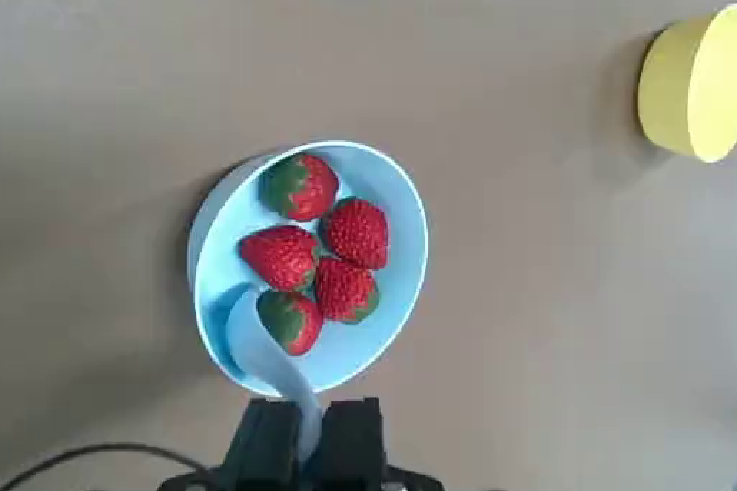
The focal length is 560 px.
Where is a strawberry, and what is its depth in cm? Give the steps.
Position in the image: (282, 252)
Edges: (243, 257), (316, 257)
Apparent size = 316 - 243 = 73 px
Actual size ~ 3.5 cm
Depth = focal length * actual size / apparent size = 560 * 3.5 / 73 = 26.8 cm
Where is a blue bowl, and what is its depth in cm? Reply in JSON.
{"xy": [347, 345], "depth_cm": 28.1}
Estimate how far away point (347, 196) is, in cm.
28.6
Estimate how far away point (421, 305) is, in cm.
35.8
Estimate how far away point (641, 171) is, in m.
0.477
